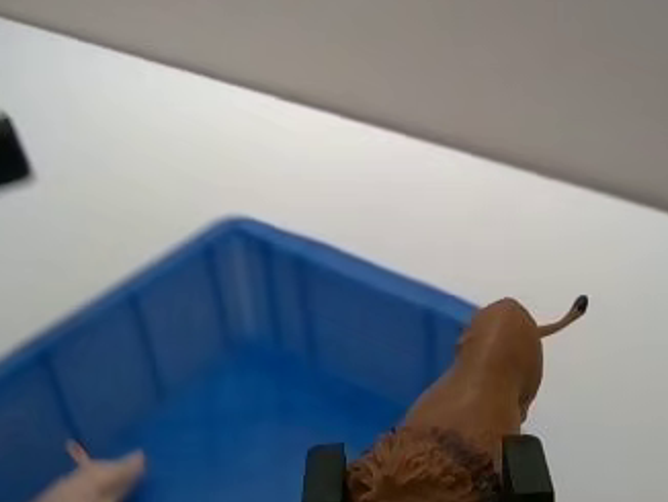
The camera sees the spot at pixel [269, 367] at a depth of 41.7 cm.
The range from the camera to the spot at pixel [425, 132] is 62.2 cm.
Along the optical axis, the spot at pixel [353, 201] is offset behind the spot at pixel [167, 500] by 19.7 cm.
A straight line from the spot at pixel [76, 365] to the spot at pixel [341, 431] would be 12.2 cm long.
